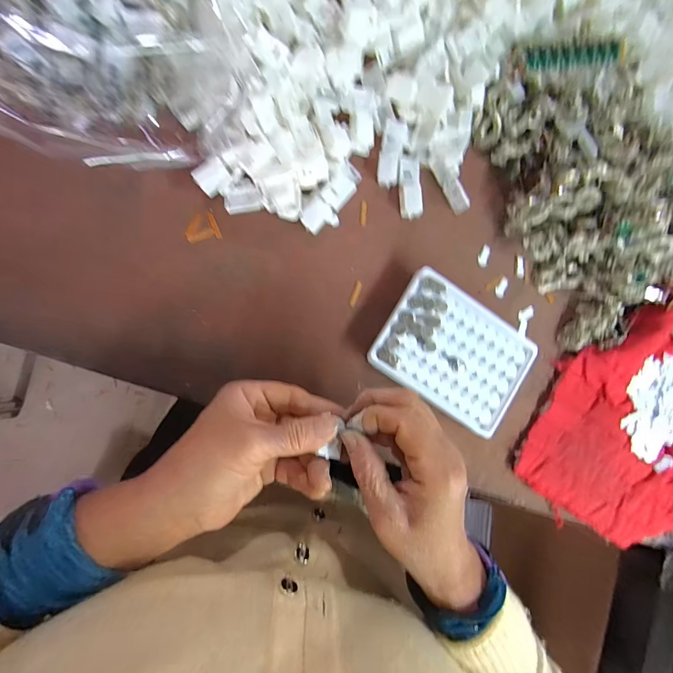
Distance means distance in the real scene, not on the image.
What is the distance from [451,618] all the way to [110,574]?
214 millimetres

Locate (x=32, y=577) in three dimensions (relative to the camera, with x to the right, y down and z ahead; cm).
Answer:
(-16.3, 13.0, 19.9)

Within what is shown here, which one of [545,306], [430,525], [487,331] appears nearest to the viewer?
[430,525]

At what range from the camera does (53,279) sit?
0.291 meters

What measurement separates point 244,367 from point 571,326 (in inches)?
12.47

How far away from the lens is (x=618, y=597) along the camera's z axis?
1.940 ft

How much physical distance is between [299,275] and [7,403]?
0.950 meters

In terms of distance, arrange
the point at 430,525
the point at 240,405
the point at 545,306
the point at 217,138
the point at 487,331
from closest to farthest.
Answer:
the point at 430,525, the point at 240,405, the point at 217,138, the point at 487,331, the point at 545,306

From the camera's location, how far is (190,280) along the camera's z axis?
12.14 inches

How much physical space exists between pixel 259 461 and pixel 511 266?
29.8cm

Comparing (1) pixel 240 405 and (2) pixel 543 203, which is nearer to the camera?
(1) pixel 240 405

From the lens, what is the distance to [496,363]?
331 mm

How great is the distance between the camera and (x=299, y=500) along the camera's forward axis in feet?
1.119

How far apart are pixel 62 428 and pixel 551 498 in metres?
1.062

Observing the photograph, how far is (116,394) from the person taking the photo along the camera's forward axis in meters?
0.961

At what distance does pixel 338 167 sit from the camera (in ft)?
1.045

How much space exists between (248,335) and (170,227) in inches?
4.40

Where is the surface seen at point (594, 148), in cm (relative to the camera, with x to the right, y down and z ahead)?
(24.4, -17.8, 35.0)

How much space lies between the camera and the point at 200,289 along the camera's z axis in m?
0.307

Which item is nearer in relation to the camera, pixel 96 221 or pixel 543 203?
pixel 96 221

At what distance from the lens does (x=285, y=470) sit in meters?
0.265

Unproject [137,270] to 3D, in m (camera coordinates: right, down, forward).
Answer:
(-0.163, -0.054, 0.304)

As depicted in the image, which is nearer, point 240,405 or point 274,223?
point 240,405
